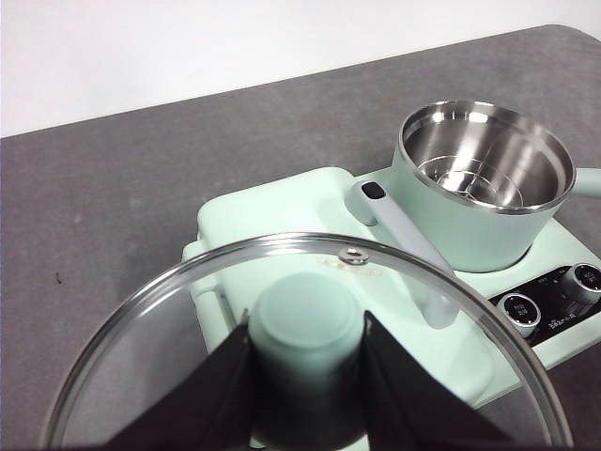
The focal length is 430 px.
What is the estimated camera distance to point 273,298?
0.115m

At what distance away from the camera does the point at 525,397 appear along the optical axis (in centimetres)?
14.5

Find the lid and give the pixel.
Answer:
(189, 311)

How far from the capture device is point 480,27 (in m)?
0.854

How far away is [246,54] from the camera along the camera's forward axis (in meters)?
0.674

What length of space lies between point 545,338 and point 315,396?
12.82 inches

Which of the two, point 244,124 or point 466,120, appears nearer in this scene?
point 466,120

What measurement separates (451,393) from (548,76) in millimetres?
868

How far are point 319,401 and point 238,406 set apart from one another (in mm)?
26

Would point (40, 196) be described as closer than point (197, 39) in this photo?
Yes

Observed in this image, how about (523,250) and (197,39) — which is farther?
(197,39)

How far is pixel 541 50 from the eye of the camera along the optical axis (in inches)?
33.41

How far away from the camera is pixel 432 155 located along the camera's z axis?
1.486 ft

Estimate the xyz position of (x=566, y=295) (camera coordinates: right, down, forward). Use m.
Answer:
(0.235, 0.063, 0.389)

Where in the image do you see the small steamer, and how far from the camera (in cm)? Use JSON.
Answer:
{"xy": [484, 183], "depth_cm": 46.1}

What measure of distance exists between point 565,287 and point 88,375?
39.4 cm

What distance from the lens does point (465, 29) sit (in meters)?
0.841

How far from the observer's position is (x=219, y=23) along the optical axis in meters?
0.620

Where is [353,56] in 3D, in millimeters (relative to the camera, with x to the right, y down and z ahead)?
(82, -303, 766)
